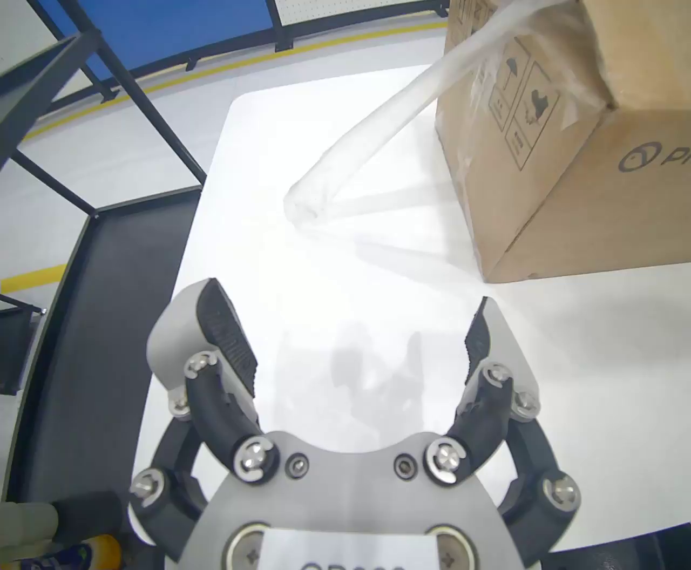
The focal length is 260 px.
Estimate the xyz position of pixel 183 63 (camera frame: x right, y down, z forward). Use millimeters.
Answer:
(-1241, -1653, 1796)

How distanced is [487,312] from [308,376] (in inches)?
6.49

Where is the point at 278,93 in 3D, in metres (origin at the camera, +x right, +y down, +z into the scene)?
(-0.121, -0.324, 0.422)

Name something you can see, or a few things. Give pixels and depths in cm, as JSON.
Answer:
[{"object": "black shelf", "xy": [81, 323], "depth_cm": 52.1}, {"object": "box", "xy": [566, 135], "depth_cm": 11.1}]

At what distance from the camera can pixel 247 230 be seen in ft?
1.010

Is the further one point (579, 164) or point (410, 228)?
point (410, 228)

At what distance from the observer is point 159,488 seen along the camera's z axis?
2.42 inches

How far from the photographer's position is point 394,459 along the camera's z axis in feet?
0.190

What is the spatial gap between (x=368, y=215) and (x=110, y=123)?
7.996 feet

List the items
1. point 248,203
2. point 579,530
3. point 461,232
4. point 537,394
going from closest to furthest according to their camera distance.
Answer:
point 537,394
point 579,530
point 461,232
point 248,203

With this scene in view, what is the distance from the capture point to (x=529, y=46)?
12.0 centimetres

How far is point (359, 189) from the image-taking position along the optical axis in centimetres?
31.1

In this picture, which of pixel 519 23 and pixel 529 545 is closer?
pixel 529 545

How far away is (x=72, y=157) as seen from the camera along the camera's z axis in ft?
5.131

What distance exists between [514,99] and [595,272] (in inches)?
6.93

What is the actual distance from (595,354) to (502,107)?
0.665 feet

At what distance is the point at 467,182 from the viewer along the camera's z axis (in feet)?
0.801

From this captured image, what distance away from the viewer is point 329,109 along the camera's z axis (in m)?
0.385
